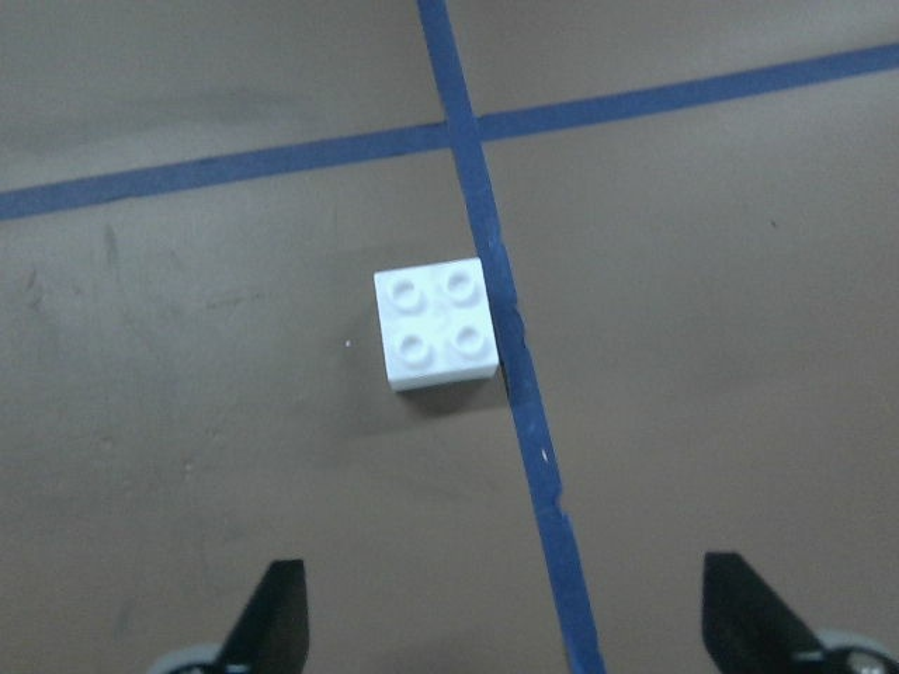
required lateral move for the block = left
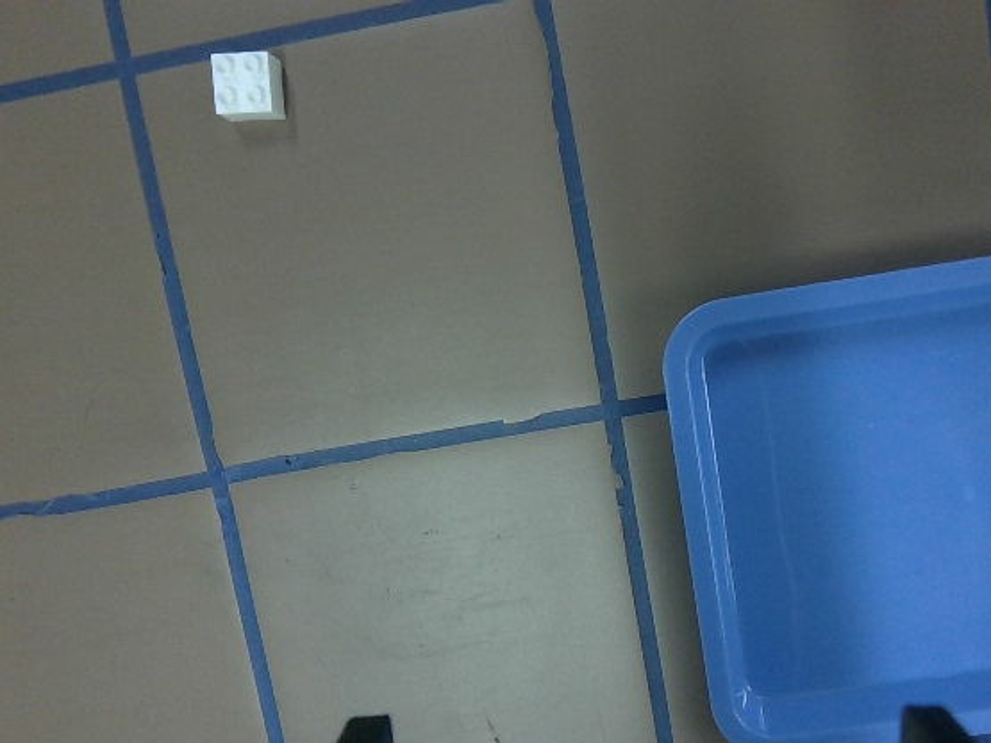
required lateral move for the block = left
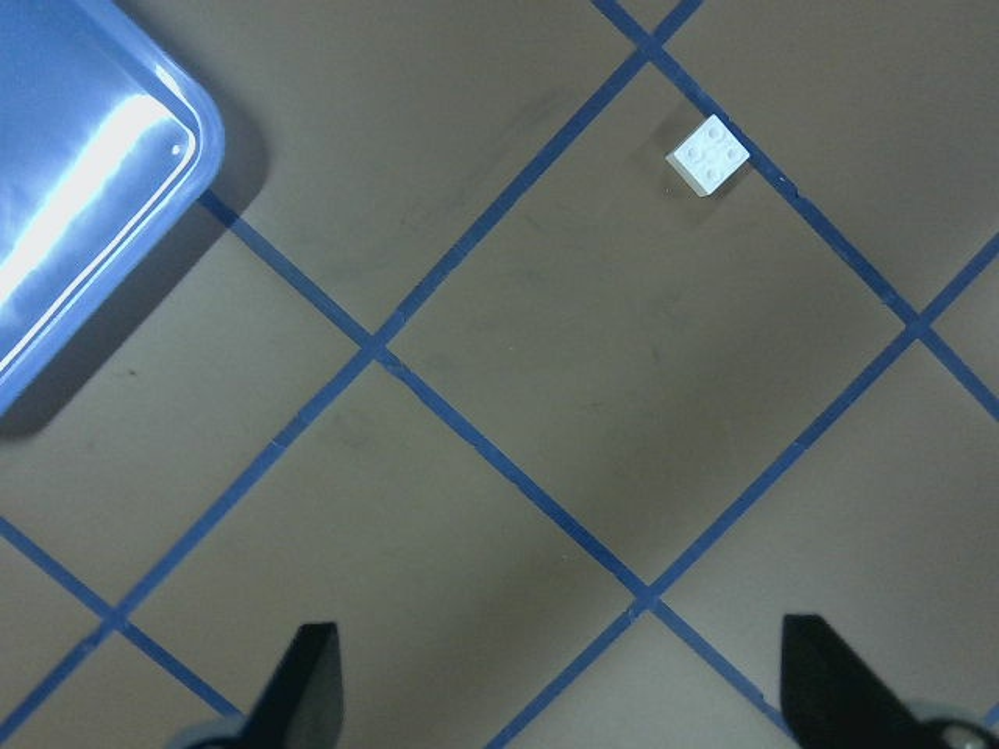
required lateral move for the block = right
